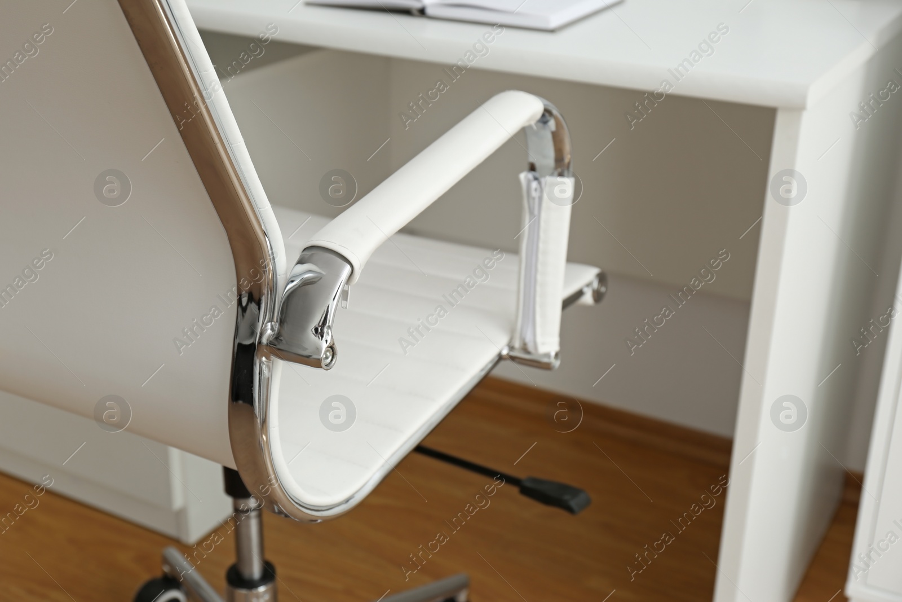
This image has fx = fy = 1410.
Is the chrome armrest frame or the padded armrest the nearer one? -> padded armrest
